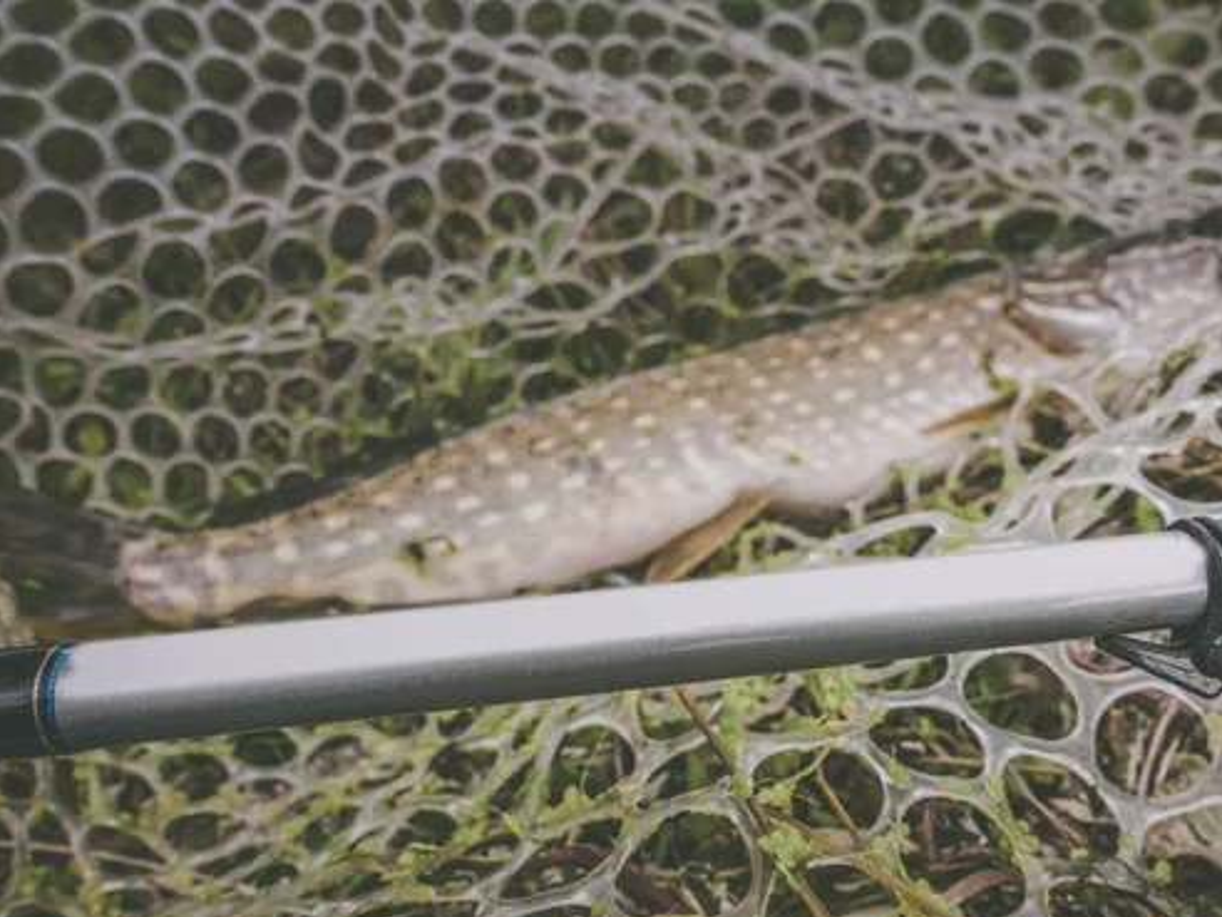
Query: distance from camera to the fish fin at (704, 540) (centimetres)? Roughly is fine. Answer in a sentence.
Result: The z-distance from the camera to the fish fin at (704, 540) is 41 centimetres.
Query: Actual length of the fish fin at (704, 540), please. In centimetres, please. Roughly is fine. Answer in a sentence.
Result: In real life, the fish fin at (704, 540) is about 5 centimetres long.
